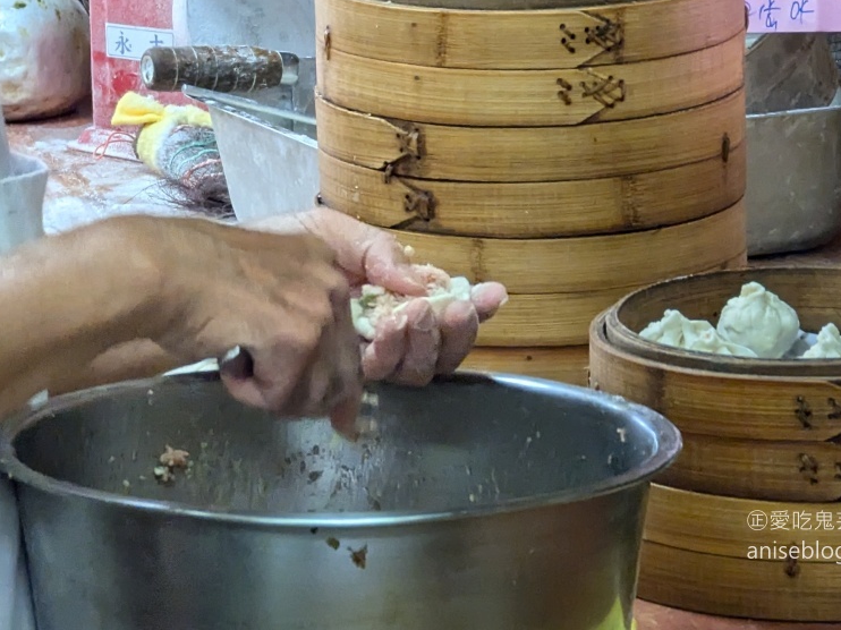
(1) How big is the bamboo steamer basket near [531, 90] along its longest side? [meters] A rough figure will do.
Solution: around 0.31 m
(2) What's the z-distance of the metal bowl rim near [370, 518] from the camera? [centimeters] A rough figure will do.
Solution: I'd estimate 116 cm.
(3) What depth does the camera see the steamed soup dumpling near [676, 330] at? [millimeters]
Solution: The depth is 1580 mm.
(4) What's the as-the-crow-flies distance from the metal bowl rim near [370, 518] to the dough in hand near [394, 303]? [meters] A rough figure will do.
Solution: Somewhere around 0.27 m.
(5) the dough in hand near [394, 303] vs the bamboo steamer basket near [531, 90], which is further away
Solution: The bamboo steamer basket.
